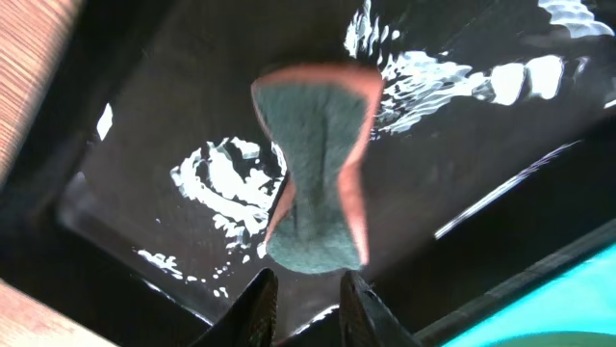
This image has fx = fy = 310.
distance camera to pixel (124, 311) (centimeters)	18.3
depth at pixel (173, 27) (centimeters)	13.4
Euclidean distance pixel (173, 27) to pixel (548, 100) (centimeters)	16.4
range to pixel (347, 266) (centimeters)	15.7
